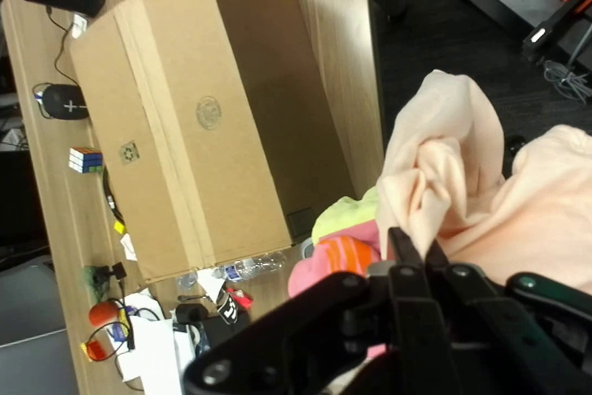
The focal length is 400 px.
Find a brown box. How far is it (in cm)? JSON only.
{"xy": [211, 117], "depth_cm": 61.8}
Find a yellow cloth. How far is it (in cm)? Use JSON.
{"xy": [349, 212], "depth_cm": 45.9}
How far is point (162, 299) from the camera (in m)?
1.149
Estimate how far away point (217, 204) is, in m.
0.641
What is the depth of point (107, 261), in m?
1.244
